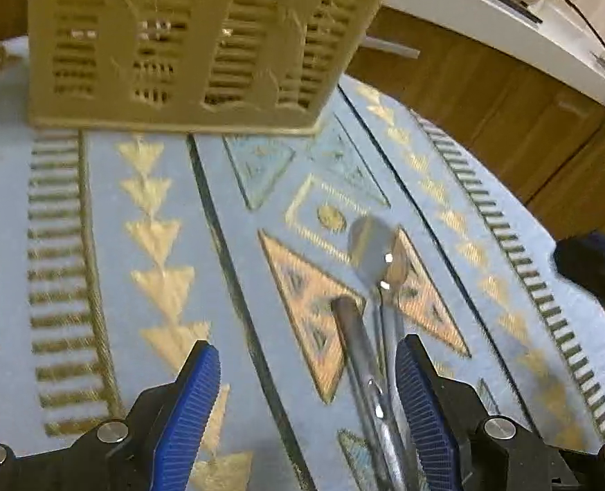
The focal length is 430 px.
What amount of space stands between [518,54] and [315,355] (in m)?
0.509

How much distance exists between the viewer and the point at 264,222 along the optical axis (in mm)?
214

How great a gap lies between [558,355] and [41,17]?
0.350m

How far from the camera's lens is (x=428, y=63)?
46.0 cm

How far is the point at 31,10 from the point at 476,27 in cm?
44.6

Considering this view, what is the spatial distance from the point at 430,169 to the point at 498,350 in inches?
5.57

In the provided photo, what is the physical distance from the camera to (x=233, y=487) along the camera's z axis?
5.28 inches

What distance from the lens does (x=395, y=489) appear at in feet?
0.500

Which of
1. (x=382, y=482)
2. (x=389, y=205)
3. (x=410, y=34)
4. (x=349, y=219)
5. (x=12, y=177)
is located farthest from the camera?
(x=410, y=34)

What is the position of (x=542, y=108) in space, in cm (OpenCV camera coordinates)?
(41.0, -23.6, 61.9)

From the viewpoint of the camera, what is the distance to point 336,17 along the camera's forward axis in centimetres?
20.0

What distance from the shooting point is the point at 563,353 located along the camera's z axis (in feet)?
0.779

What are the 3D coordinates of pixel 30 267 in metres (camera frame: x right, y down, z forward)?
(-0.115, 0.009, 0.153)

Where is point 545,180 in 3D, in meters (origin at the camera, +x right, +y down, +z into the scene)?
(0.509, -0.138, 0.784)

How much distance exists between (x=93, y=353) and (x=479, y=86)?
56.8 centimetres

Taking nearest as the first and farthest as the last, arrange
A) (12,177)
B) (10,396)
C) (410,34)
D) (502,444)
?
1. (502,444)
2. (10,396)
3. (12,177)
4. (410,34)

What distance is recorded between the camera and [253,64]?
21.1 cm

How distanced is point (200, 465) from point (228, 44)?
0.190 metres

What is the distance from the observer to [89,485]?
0.186 feet

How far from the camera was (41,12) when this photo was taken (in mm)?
148

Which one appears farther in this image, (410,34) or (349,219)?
(410,34)

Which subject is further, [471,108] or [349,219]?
[471,108]

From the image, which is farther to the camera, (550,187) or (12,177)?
(550,187)
